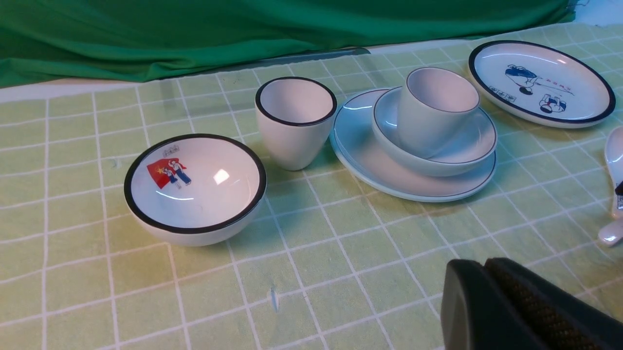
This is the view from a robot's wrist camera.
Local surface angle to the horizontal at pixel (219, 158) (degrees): 65
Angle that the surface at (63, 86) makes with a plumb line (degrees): 90
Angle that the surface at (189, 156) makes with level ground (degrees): 71
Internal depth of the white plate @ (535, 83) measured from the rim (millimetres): 17
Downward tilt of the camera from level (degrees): 45
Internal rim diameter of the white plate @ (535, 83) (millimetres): 175
